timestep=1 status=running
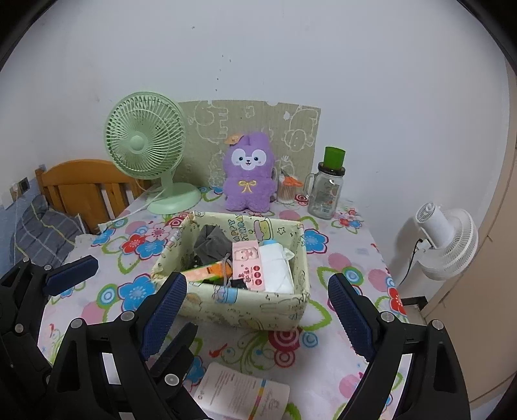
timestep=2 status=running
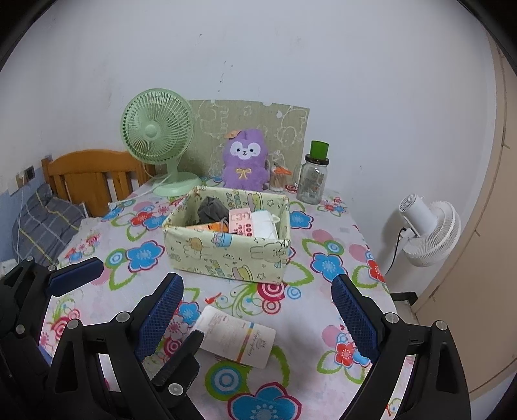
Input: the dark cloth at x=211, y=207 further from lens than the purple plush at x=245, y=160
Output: nope
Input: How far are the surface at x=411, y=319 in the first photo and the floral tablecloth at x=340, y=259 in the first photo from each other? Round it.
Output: 46 inches
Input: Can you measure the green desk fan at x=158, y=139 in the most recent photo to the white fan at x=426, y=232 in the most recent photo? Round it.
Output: 36 inches
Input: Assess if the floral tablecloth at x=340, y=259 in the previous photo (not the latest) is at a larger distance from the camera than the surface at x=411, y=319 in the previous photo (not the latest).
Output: nope
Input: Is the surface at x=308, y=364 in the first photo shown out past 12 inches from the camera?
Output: nope
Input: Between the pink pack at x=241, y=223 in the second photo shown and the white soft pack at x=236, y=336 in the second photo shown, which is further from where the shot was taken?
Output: the pink pack
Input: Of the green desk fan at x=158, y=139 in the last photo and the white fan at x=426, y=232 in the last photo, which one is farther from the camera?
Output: the white fan
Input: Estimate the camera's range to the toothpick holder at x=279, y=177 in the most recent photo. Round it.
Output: 24 inches
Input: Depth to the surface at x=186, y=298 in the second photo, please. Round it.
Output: 11 inches
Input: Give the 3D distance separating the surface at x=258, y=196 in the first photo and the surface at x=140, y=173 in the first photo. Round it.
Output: 12 inches
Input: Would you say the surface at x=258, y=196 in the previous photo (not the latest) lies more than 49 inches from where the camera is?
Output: nope
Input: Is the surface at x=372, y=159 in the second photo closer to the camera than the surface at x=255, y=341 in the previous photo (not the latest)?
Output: nope
